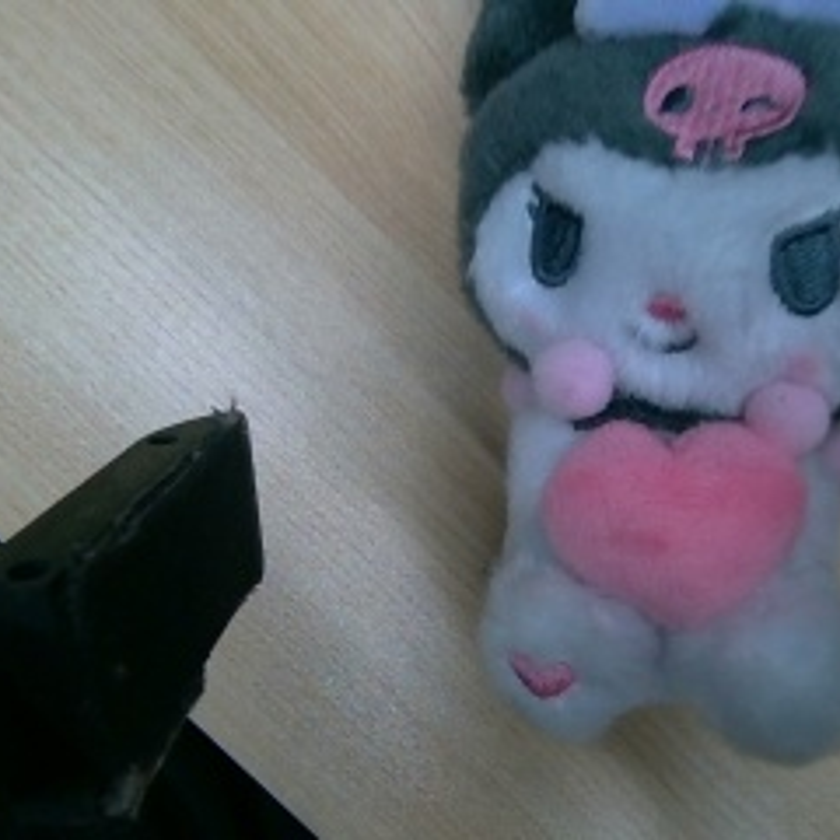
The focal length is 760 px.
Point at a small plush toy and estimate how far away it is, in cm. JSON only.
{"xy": [733, 152], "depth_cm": 8.9}
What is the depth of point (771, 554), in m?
0.089
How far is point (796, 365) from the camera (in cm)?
9.1
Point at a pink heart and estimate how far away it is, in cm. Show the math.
Location: (673, 512)
Edge pixels: (573, 452), (774, 566)
Size in pixels = sqrt((774 - 573)**2 + (566 - 452)**2) = 231 px
True size ~ 2.7 cm
Depth = focal length * true size / size in pixels = 760 * 2.7 / 231 = 8.9 cm
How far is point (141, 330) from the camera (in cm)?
13.9
